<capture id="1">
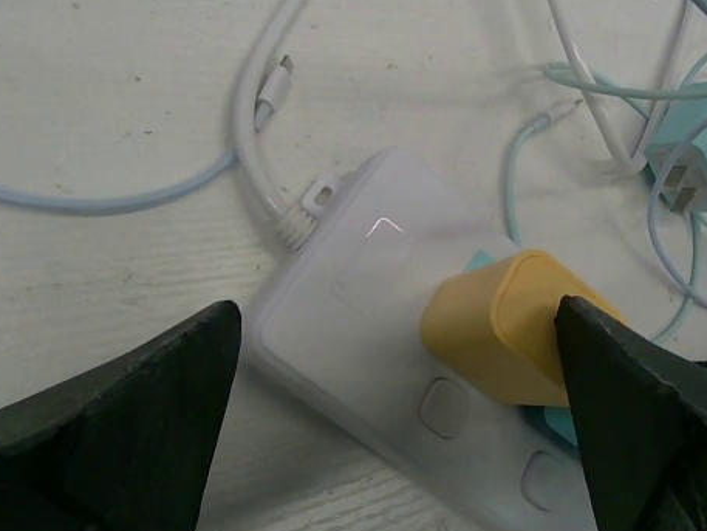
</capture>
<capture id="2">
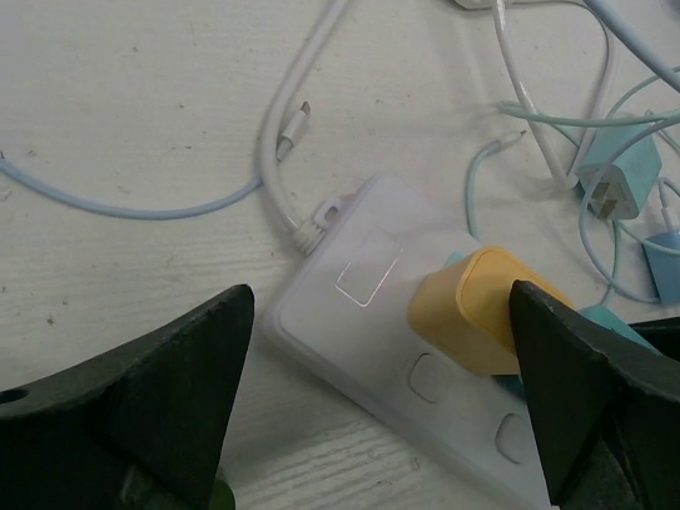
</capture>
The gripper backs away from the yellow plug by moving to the left.
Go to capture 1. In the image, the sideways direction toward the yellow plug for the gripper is right.
